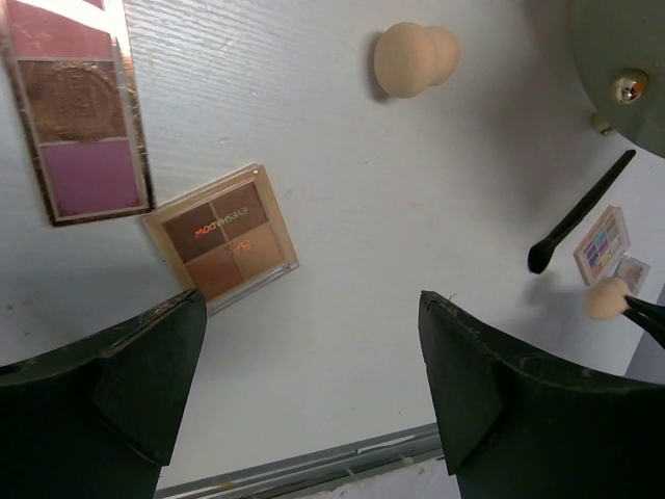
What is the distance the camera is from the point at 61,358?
8.3 cm

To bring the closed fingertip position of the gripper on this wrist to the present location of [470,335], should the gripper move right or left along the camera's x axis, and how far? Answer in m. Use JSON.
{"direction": "right", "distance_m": 0.041}

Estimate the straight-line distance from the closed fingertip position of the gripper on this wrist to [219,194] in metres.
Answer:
0.097

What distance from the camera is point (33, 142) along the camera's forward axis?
17.1 centimetres

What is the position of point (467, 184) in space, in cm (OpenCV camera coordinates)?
(11.2, -5.4, 31.9)

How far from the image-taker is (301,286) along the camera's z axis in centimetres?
26.9

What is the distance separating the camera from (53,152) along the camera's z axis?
17.5 cm

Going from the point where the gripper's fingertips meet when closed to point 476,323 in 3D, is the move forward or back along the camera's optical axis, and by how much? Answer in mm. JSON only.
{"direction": "back", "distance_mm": 42}

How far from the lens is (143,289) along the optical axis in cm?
21.7

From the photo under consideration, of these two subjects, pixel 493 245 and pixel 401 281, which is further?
pixel 493 245

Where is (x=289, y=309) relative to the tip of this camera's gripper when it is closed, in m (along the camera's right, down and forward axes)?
(-0.018, 0.020, 0.121)

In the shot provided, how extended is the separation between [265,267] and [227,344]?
55 mm

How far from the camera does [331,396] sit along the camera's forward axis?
318 mm

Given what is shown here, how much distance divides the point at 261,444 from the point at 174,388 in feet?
0.669

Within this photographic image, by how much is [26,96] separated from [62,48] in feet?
0.081

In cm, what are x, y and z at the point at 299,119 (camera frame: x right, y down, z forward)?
(-1.4, -7.6, 23.1)

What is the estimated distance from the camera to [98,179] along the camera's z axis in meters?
0.187

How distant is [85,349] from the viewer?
88mm

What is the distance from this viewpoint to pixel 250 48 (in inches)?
8.09

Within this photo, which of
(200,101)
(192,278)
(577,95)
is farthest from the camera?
(577,95)

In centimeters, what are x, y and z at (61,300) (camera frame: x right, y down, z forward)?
(-12.9, 2.3, 19.9)

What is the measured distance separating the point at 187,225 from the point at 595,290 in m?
0.354

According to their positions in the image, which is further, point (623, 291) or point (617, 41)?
point (623, 291)

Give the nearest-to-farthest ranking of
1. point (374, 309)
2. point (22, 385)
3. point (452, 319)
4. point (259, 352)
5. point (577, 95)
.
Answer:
1. point (22, 385)
2. point (452, 319)
3. point (259, 352)
4. point (374, 309)
5. point (577, 95)

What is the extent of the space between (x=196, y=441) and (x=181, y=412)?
6.42 inches

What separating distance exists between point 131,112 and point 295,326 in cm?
16.2

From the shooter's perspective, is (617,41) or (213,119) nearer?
(213,119)
